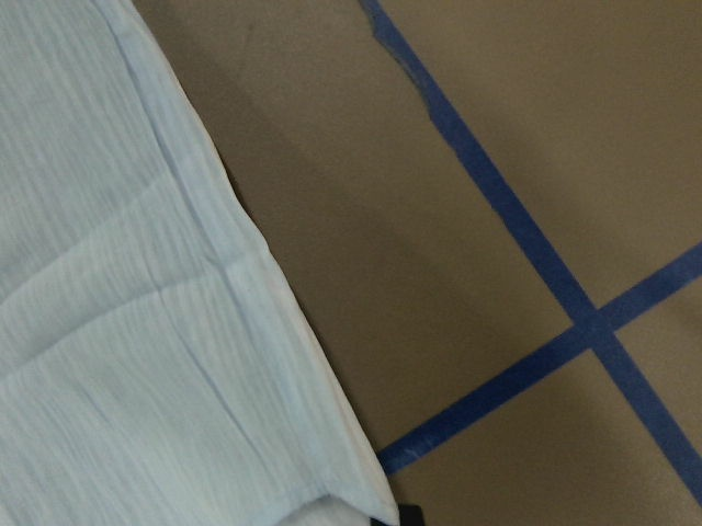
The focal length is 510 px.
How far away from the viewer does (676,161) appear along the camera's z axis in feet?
0.615

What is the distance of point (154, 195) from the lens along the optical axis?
0.207 meters

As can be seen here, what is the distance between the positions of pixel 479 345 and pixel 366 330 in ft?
0.141

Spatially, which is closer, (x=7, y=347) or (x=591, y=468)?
(x=591, y=468)

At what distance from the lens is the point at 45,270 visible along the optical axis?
0.208 m

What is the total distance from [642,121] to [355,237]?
116 millimetres

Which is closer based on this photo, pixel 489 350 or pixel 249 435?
pixel 489 350

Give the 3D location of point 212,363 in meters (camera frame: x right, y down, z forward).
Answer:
(-0.055, 0.040, 0.200)

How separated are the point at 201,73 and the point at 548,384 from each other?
0.605 ft

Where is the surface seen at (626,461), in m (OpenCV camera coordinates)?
(0.099, 0.073, 0.183)

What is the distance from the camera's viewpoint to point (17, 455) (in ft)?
0.662

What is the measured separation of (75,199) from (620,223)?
0.216 meters

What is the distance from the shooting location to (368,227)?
0.651ft

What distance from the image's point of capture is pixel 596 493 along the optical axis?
0.183m

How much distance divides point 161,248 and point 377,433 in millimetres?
113

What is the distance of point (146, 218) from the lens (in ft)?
0.678

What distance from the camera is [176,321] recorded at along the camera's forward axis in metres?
0.202

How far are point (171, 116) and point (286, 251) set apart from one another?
2.88 inches

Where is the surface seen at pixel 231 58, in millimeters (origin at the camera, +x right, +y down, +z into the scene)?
(-50, -84, 209)

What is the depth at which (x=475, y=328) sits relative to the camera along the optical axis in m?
0.192
